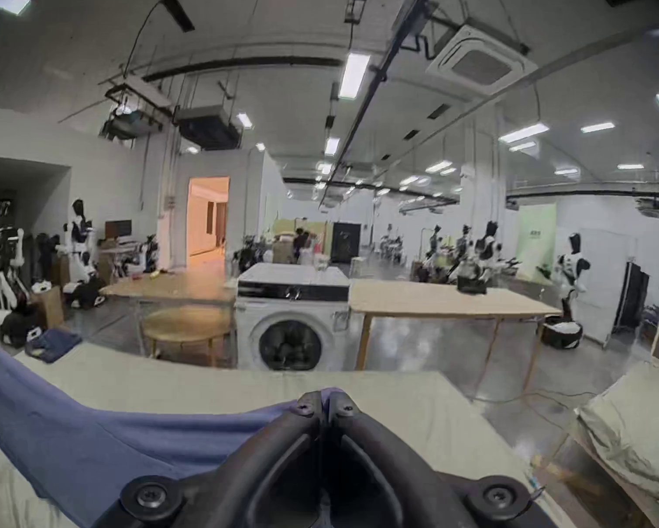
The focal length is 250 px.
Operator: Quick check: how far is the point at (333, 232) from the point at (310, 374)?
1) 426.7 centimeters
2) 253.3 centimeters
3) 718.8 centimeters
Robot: 3)
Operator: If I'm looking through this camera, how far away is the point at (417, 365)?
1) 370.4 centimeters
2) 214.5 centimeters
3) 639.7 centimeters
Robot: 2)
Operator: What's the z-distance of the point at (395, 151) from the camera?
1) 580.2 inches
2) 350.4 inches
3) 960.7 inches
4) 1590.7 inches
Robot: 2)
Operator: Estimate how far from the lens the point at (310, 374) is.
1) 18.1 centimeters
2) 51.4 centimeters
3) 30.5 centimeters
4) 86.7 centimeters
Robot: 4)
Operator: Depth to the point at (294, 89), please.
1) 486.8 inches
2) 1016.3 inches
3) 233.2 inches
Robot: 3)
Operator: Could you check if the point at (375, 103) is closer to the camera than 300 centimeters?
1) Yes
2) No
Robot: 2)
